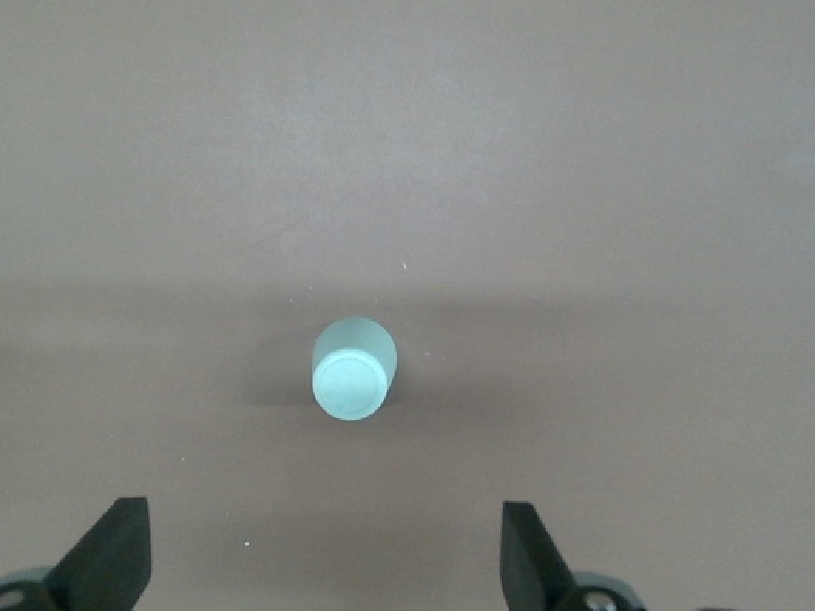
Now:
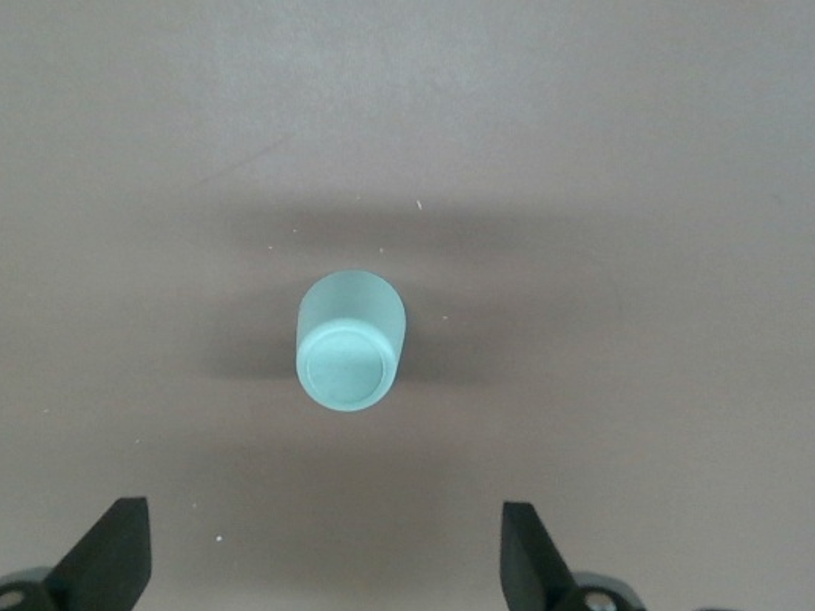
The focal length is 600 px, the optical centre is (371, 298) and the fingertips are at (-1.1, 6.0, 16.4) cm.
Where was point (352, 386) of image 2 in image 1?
[355, 399]
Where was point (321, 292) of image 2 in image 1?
[331, 333]
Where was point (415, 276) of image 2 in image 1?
[405, 322]
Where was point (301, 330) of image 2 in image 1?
[315, 359]
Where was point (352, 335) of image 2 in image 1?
[354, 361]
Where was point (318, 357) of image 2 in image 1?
[329, 378]
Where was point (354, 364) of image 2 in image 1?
[356, 382]
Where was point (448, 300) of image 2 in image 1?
[431, 340]
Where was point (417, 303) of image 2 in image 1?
[408, 346]
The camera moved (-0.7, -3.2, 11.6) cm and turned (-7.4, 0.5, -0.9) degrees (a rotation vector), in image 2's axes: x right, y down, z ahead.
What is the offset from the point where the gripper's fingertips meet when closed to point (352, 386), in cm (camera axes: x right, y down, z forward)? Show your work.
Same point in image 1: (355, 399)
Lens distortion: small
Without the rotation = (355, 399) rotated by (7.4, -0.5, 0.9) degrees = (349, 320)
Parallax in y = 320 - 386 = -66 px
Pixels from centre = 320 - 298 = 22 px
Depth = (focal length * move down - pixels from centre * move ahead) / parallax = (600 * (-3.2) - 22 * 11.6) / (-66) = (-1920 - 255.2) / (-66) = -2175.2 / (-66) = 33.0 cm
Right of the camera = (x - centre x) * depth / focal length = (352 - 371) * 33.0 / 600 = -1.0 cm
Down from the camera = (y - centre y) * depth / focal length = (386 - 298) * 33.0 / 600 = 4.8 cm
Offset = (right, down, depth) - fingertips = (-1.0, 4.8, 33.0) - (-1.1, 6.0, 16.4) = (0.1, -1.2, 16.6) cm
Between the fingers? no
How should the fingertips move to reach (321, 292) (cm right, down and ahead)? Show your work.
Same point in image 1: (331, 333)
Lens distortion: small
Without the rotation = (331, 333) rotated by (7.4, -0.5, 0.9) degrees = (326, 255)
Parallax in y = 255 - 292 = -37 px
Pixels from centre = 255 - 298 = -43 px
Depth = (focal length * move down - pixels from centre * move ahead) / parallax = (600 * (-3.2) - (-43) * 11.6) / (-37) = (-1920 - (-498.8)) / (-37) = -1421.2 / (-37) = 38.4 cm
Right of the camera = (x - centre x) * depth / focal length = (321 - 371) * 38.4 / 600 = -3.2 cm
Down from the camera = (y - centre y) * depth / focal length = (292 - 298) * 38.4 / 600 = -0.4 cm
Offset = (right, down, depth) - fingertips = (-3.2, -0.4, 38.4) - (-1.1, 6.0, 16.4) = (-2.1, -6.4, 22.0) cm
Between the fingers? no
